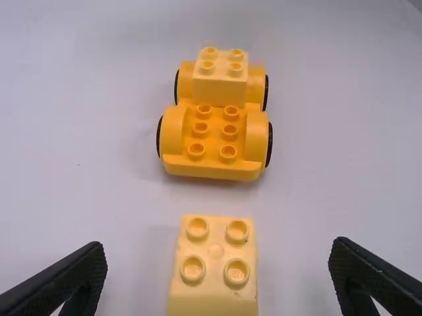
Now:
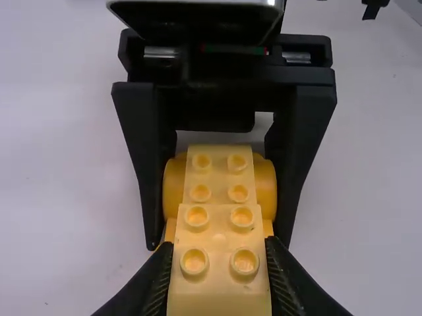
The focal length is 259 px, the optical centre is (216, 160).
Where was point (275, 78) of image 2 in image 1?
out of view
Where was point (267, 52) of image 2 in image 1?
out of view
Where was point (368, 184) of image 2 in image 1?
[348, 102]
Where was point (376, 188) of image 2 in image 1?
[355, 105]
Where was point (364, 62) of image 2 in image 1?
[358, 26]
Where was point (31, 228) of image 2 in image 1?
[75, 110]
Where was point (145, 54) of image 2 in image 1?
out of view
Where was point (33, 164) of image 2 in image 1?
[75, 74]
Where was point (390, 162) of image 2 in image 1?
[369, 90]
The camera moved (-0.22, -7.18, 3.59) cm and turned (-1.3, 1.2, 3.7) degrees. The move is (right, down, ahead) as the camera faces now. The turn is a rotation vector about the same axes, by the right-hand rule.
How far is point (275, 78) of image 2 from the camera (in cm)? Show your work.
Same point in image 1: out of view, so can't triangulate
Depth ~ 11.0 cm
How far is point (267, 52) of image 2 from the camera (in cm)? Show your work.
Same point in image 1: out of view, so can't triangulate
Depth ~ 11.6 cm
